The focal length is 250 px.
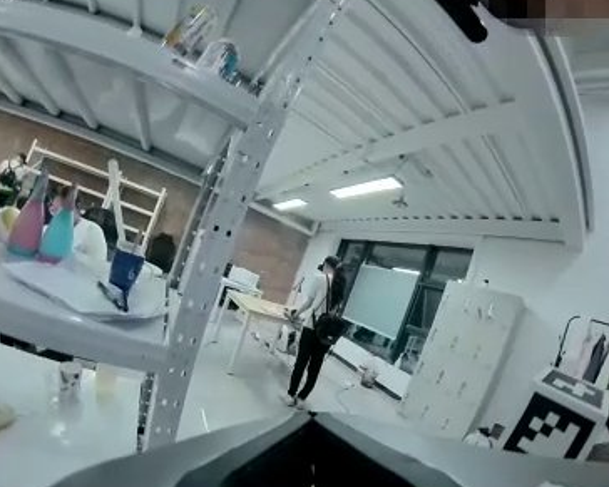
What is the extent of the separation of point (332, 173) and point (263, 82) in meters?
2.64

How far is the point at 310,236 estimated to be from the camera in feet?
18.62

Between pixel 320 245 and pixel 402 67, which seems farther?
pixel 320 245

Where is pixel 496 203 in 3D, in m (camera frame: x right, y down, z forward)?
(2.365, -0.589, 2.731)

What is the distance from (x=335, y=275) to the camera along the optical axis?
97.05 inches

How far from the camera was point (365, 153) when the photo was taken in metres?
2.84

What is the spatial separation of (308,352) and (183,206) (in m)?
4.41

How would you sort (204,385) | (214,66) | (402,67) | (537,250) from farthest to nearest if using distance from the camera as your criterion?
(537,250)
(204,385)
(402,67)
(214,66)

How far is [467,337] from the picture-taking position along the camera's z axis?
7.923ft

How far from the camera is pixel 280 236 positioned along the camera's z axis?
546.4 centimetres

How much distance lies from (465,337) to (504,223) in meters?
1.68

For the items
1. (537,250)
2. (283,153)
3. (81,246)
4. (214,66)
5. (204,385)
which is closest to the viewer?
(214,66)

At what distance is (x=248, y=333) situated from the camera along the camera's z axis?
13.830ft

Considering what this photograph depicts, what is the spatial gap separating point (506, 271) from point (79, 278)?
3.84m

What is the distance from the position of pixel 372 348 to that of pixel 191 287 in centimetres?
449.8

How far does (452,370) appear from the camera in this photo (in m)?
2.38

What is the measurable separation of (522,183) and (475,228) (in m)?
1.17

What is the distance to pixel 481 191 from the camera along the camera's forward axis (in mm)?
2674

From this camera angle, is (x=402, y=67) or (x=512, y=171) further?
(x=512, y=171)

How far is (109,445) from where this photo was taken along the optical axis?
1.452 ft

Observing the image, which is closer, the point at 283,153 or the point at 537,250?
the point at 537,250

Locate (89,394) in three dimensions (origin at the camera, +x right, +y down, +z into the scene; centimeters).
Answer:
(-71.7, 45.5, 59.0)

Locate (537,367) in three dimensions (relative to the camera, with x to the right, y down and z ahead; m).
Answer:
(2.594, 1.251, 1.934)
